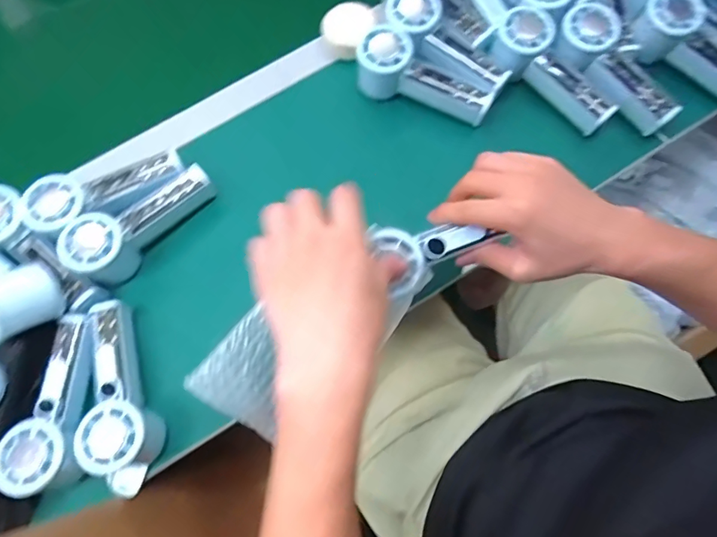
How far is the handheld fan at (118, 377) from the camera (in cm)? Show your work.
Edges: (117, 299), (95, 477)
Actual size: about 16.8 cm
Size in the image = sqrt((117 - 95)^2 + (477 - 299)^2) = 179 px
Focal length: about 470 px
Distance = focal length * actual size / size in the image = 470 * 16.8 / 179 = 44.1 cm
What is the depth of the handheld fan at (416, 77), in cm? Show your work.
Edges: (358, 48), (482, 120)
Actual size: about 15.7 cm
Size in the image = sqrt((482 - 358)^2 + (120 - 48)^2) = 143 px
Distance = focal length * actual size / size in the image = 470 * 15.7 / 143 = 51.6 cm
